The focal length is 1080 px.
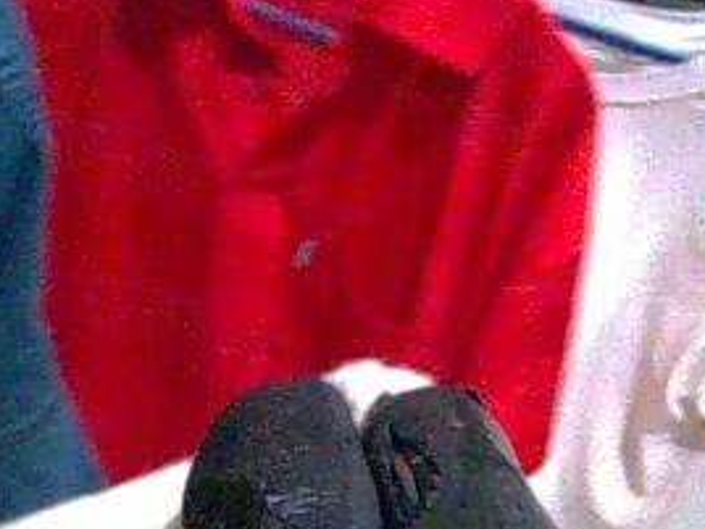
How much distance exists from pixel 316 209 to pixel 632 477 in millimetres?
285

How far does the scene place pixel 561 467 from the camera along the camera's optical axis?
0.696 meters

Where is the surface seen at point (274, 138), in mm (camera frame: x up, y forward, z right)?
(62, 547, -40)

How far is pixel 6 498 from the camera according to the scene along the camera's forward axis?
497 mm

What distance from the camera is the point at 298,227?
56.1 centimetres

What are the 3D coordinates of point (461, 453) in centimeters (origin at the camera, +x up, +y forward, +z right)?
(-1.4, 7.9, 0.8)

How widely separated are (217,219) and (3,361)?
13.9cm

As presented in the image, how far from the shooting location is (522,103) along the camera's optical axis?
0.508 m

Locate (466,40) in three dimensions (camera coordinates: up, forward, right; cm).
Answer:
(9.9, 49.7, 5.0)

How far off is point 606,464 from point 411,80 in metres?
0.301

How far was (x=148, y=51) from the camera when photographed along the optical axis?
55.2 centimetres

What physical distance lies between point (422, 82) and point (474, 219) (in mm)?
70

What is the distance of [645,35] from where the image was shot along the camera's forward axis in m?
0.620

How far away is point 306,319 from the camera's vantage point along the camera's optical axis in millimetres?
577

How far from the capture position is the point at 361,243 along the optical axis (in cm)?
54.9

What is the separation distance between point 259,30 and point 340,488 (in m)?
0.482

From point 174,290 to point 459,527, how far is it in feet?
1.688

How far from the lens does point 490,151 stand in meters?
0.517
